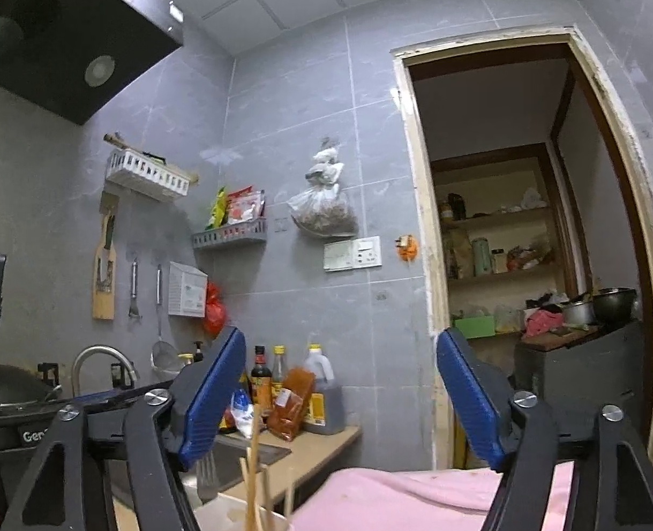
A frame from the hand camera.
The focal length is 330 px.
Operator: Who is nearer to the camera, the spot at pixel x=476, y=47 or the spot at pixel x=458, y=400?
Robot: It's the spot at pixel x=458, y=400.
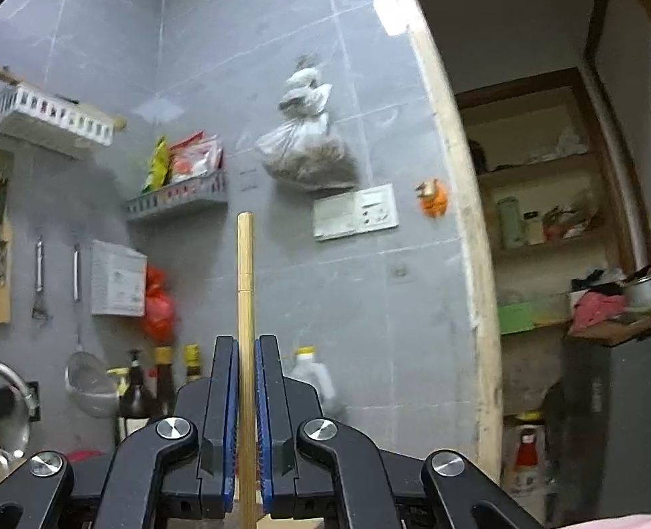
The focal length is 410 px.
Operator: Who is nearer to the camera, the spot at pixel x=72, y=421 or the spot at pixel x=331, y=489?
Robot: It's the spot at pixel x=331, y=489.
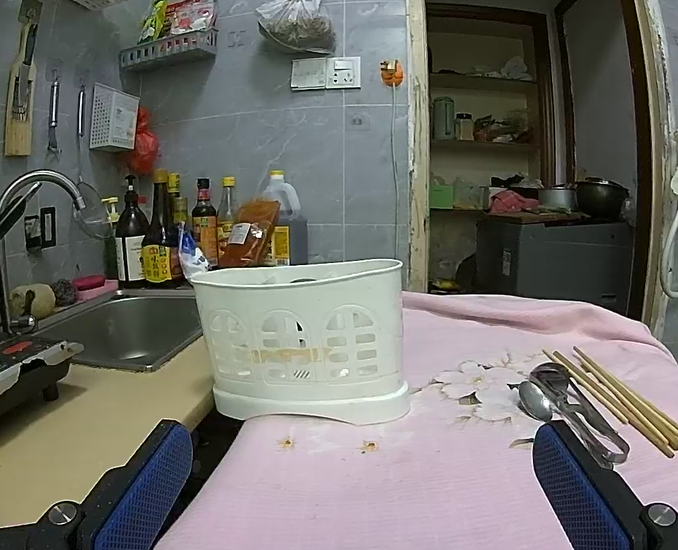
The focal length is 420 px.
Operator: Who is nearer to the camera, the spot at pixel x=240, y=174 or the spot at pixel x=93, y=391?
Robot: It's the spot at pixel x=93, y=391.
